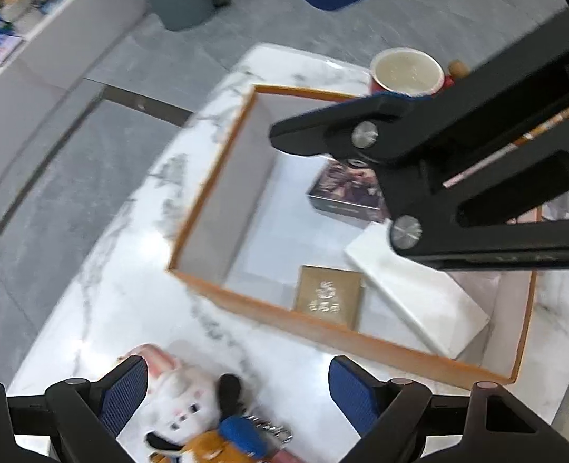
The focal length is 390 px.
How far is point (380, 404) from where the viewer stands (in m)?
0.10

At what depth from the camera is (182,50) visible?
1258mm

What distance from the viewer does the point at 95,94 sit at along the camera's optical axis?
4.213 feet

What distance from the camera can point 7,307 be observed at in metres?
0.96

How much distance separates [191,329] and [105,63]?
55.48 inches

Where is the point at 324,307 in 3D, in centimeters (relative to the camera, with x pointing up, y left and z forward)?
(-6.0, -3.2, 30.9)

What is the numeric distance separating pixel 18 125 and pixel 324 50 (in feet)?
3.73

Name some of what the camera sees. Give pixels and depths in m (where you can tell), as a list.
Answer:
- dark box [342, 192]: 0.357 m
- white slab [417, 291]
- orange-rimmed box [215, 192]
- gold card [328, 296]: 0.312 m
- marble table [131, 254]: 0.428 m

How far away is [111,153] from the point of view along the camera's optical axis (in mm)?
1108

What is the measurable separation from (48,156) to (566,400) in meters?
1.50

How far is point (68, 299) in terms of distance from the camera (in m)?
0.42

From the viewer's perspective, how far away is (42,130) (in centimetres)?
129.1

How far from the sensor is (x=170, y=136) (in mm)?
1074

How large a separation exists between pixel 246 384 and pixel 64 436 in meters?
0.29

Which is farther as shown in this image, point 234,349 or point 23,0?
point 23,0

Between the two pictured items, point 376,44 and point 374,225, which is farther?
point 376,44

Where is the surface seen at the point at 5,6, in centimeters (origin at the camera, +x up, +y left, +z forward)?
(89.4, 100.2, 102.5)

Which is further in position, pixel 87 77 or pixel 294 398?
pixel 87 77
